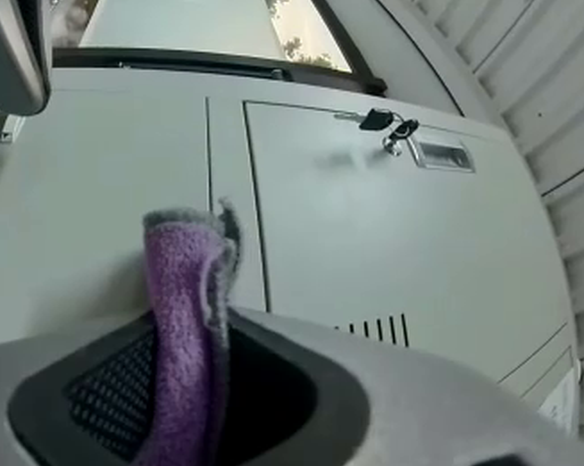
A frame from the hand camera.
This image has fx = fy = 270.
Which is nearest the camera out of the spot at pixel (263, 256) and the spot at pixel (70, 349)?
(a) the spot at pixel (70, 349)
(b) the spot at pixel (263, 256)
(a) the spot at pixel (70, 349)
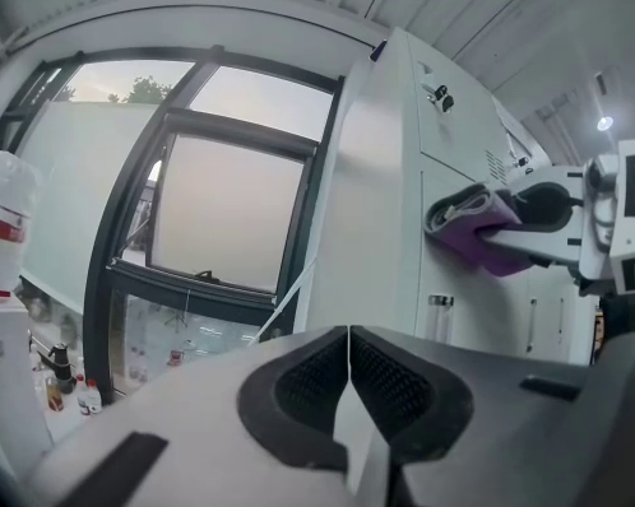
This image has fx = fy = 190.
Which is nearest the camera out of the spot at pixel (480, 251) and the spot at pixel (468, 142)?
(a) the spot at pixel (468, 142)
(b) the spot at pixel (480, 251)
(b) the spot at pixel (480, 251)
